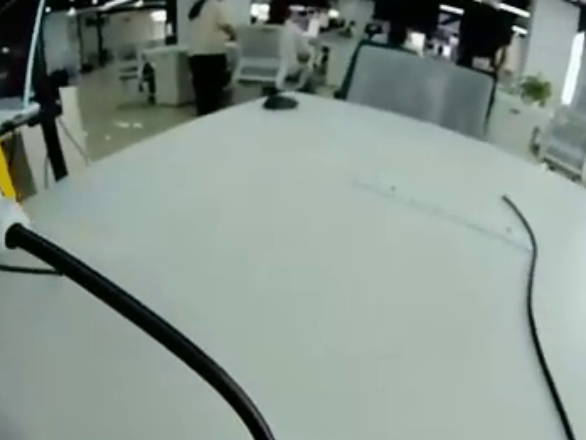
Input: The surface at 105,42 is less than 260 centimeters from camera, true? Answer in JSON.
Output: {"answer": false}
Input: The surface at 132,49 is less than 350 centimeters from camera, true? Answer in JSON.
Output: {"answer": false}
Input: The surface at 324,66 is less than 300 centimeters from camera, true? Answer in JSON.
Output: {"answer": false}
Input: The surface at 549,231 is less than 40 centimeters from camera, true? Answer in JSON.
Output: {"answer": false}
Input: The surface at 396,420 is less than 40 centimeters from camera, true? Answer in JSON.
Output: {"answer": true}
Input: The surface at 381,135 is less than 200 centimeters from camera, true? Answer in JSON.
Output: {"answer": true}
